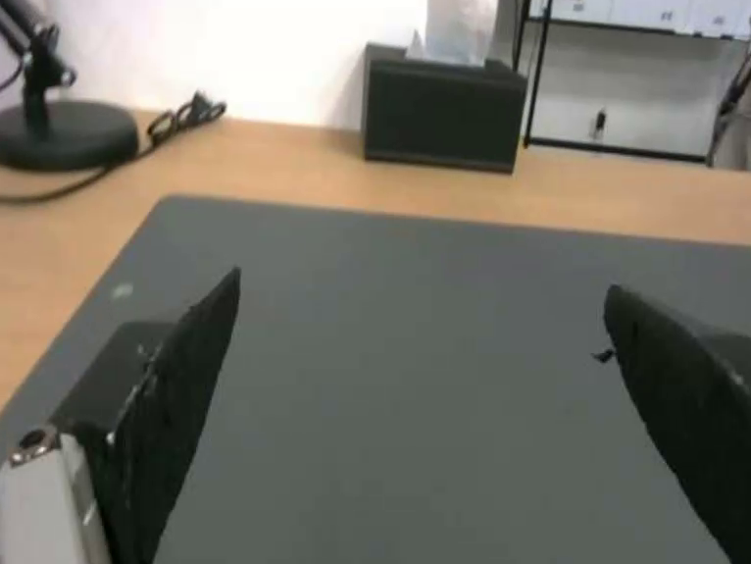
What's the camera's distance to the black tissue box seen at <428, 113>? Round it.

The camera sees the black tissue box seen at <428, 113> at a depth of 62 centimetres.

